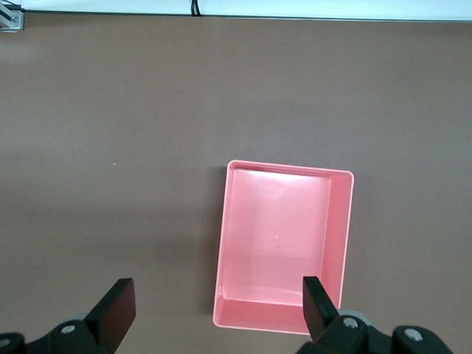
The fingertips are 0.473 metres off the table.
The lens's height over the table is 0.636 metres.
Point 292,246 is 0.000 metres above the table.
